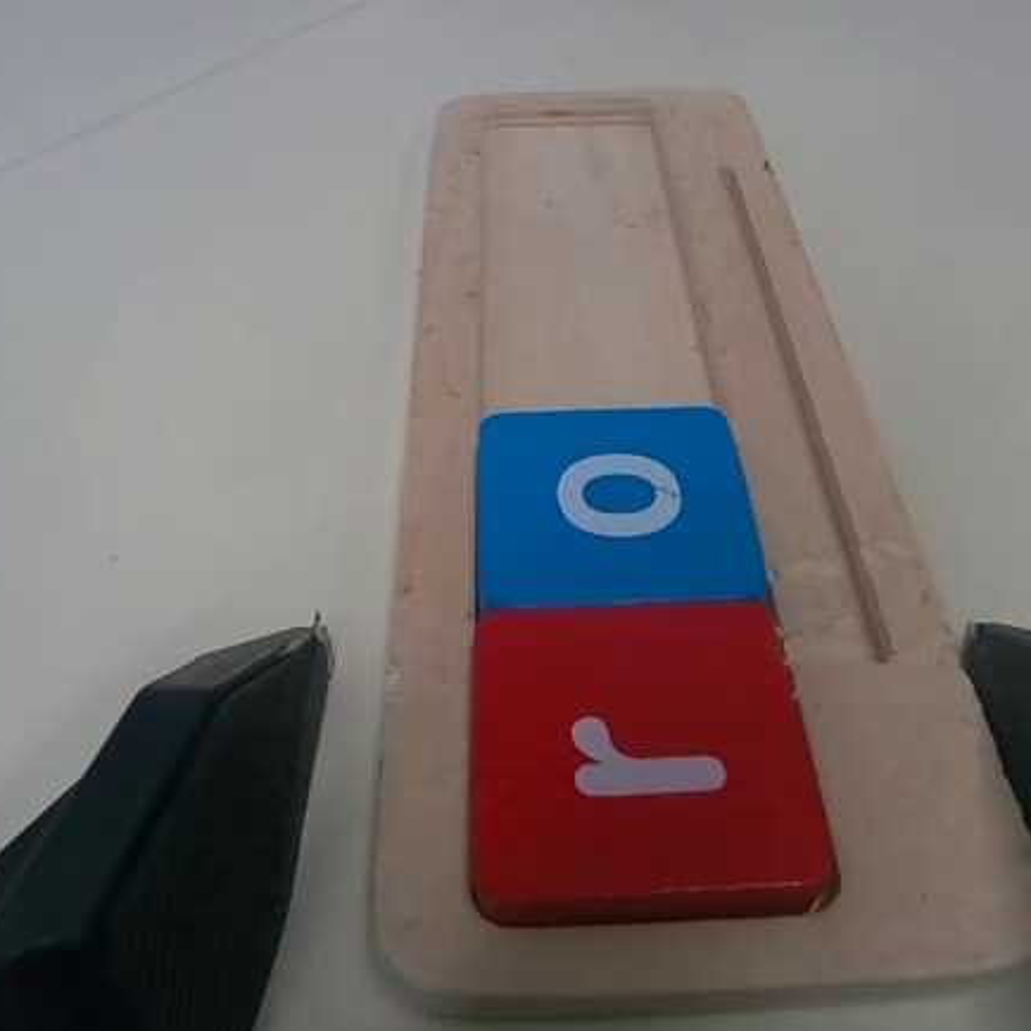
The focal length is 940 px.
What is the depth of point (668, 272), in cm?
14.8
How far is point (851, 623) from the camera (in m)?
0.105
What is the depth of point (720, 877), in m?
0.081
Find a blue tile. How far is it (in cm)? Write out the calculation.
Location: (614, 504)
Edges: (479, 512), (747, 501)
Size in the image = sqrt((747 - 479)^2 + (512 - 501)^2) = 268 px
True size ≈ 3.1 cm
Distance from the camera = focal length * true size / size in the image = 940 * 3.1 / 268 = 10.9 cm
